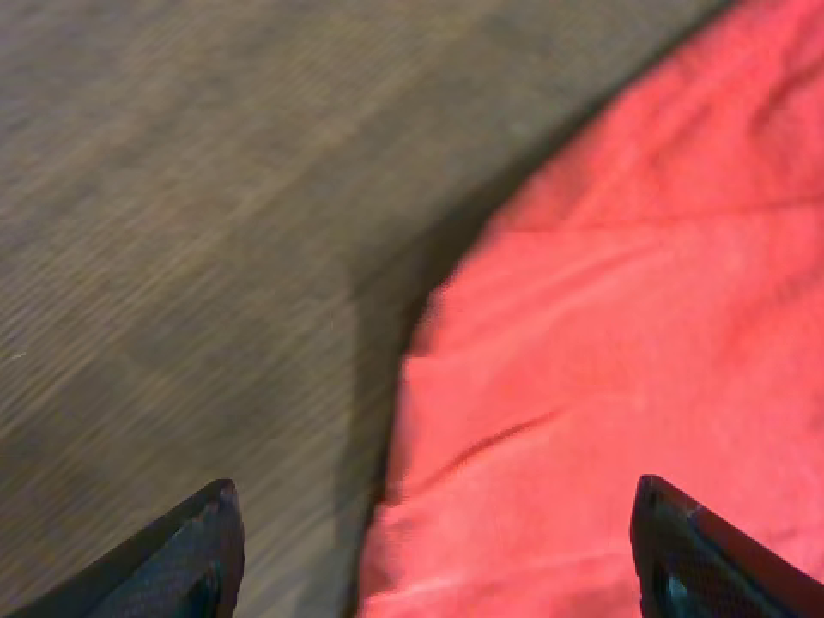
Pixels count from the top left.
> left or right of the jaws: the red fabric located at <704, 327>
Right
